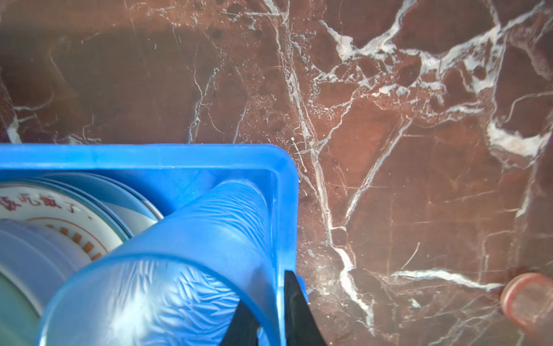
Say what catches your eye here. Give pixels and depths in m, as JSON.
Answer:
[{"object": "blue-and-white striped plates", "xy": [119, 197], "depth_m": 0.183}]

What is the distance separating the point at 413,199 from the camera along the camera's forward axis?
0.685 feet

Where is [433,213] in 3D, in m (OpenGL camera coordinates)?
(0.176, -0.045, -0.211)

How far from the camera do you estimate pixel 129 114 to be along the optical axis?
197 mm

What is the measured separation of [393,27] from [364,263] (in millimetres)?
229

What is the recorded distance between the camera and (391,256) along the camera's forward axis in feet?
0.713

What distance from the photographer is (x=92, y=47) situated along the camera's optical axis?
189mm

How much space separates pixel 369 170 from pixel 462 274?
6.25 inches

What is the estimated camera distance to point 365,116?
0.649ft

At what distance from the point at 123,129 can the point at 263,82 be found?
0.489 feet

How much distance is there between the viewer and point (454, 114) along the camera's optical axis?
19.7 cm

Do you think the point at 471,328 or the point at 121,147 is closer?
the point at 121,147

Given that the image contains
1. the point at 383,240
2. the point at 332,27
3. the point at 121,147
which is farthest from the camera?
the point at 383,240

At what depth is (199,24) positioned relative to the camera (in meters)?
0.187

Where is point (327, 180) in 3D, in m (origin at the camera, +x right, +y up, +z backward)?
(0.060, -0.012, -0.206)

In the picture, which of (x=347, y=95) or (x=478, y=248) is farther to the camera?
(x=478, y=248)

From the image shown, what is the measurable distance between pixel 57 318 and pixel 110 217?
0.407ft

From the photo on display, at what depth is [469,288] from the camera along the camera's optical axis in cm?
22.3
